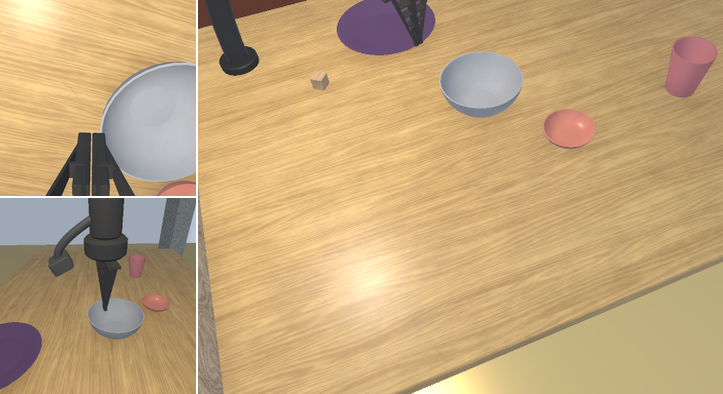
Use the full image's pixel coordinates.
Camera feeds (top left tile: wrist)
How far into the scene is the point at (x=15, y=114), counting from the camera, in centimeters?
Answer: 30.7cm
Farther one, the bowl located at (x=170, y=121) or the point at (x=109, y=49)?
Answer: the bowl located at (x=170, y=121)
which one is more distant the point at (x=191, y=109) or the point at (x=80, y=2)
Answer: the point at (x=191, y=109)
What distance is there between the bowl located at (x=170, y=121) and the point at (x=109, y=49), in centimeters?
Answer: 15.5cm
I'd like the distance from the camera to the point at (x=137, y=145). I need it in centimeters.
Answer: 32.1cm
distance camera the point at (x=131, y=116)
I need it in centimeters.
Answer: 31.7cm
